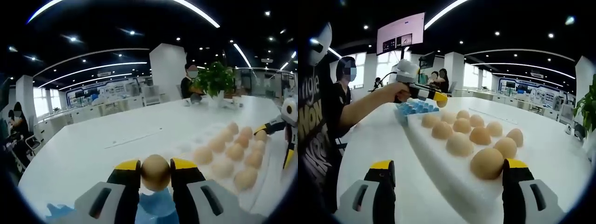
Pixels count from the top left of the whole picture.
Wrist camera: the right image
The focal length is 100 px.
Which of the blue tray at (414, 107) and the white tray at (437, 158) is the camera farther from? Probably the blue tray.
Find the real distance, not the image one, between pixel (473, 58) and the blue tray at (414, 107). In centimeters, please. Somewhere around 559.9 centimeters.
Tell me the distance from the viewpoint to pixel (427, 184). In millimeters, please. It's about 108 millimeters away.
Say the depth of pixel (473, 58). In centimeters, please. The depth is 473.9 centimeters.
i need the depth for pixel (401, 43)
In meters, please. Its depth is about 0.649 meters.
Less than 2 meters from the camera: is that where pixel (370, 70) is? No
